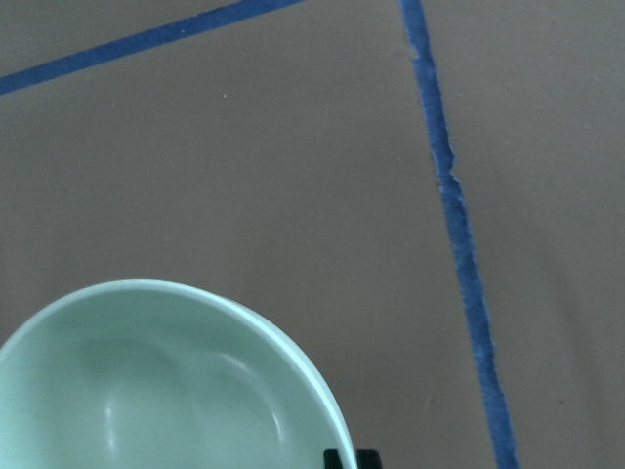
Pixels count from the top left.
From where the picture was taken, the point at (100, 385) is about 191 mm away.
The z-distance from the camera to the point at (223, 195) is 231 mm.
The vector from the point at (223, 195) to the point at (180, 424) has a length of 109 mm.
